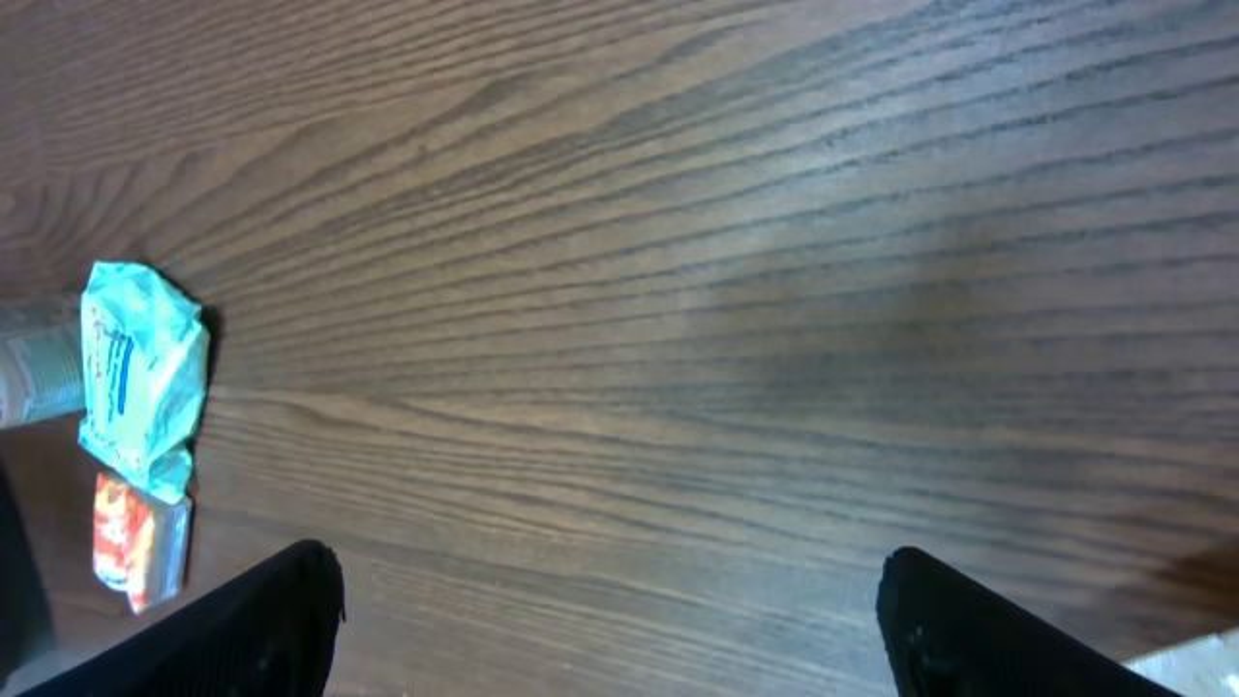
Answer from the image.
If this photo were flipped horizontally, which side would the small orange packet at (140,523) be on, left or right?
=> right
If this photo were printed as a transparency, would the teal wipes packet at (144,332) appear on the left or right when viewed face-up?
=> left
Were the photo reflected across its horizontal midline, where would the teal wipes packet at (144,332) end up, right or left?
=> left
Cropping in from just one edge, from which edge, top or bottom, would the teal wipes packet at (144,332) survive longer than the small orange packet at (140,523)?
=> bottom
